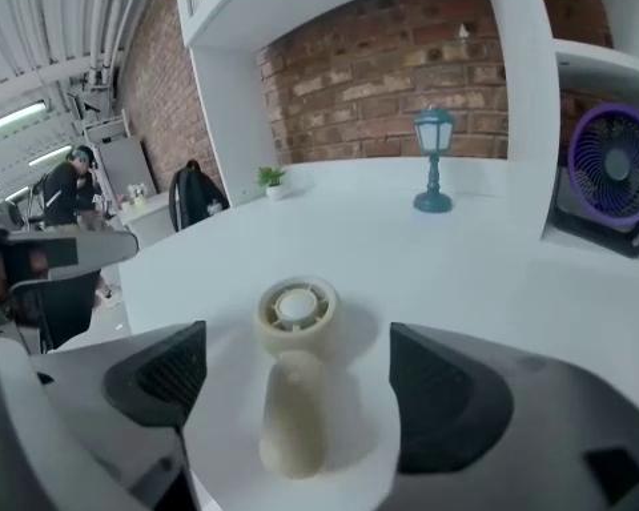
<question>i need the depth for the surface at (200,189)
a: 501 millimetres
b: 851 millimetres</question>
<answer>b: 851 millimetres</answer>
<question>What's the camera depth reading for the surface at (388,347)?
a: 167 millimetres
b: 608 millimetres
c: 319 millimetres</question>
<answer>a: 167 millimetres</answer>
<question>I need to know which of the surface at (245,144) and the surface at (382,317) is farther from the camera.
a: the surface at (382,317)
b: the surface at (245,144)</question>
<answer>b: the surface at (245,144)</answer>
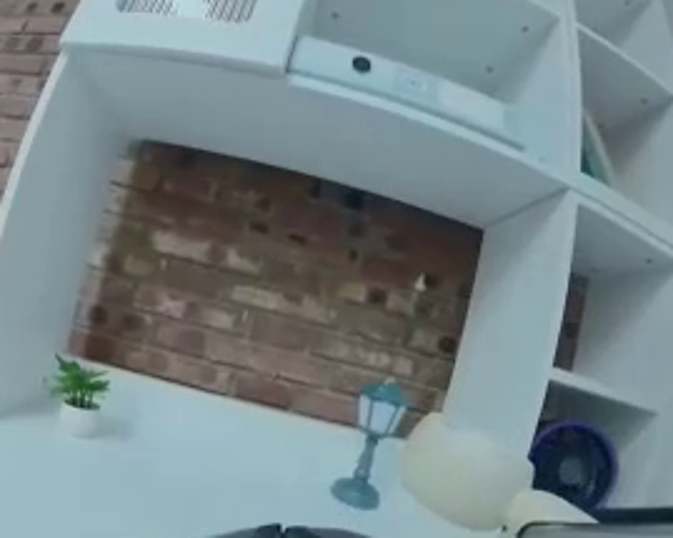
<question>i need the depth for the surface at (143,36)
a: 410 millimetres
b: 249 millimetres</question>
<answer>a: 410 millimetres</answer>
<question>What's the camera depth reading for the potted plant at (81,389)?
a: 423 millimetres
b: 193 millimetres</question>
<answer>a: 423 millimetres</answer>
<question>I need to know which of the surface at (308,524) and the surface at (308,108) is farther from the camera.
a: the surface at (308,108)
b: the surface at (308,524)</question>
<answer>a: the surface at (308,108)</answer>
